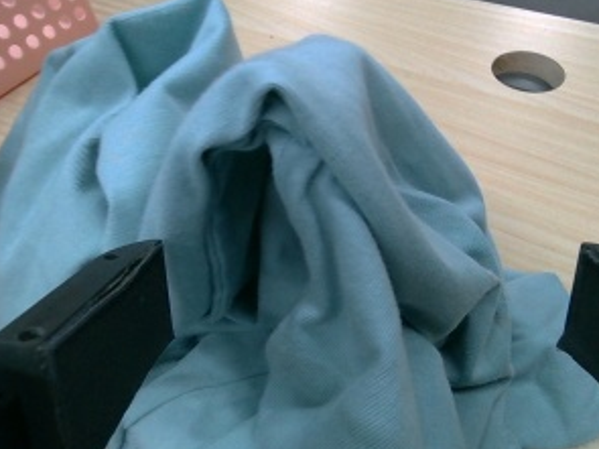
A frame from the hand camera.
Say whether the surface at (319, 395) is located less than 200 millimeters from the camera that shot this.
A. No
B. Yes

B. Yes

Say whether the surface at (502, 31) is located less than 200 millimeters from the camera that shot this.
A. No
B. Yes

A. No

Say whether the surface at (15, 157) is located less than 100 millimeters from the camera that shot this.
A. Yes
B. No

B. No

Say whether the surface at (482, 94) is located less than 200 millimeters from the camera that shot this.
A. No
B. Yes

A. No

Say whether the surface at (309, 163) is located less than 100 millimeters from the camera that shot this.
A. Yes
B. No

A. Yes

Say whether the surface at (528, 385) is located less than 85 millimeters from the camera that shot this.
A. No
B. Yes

A. No

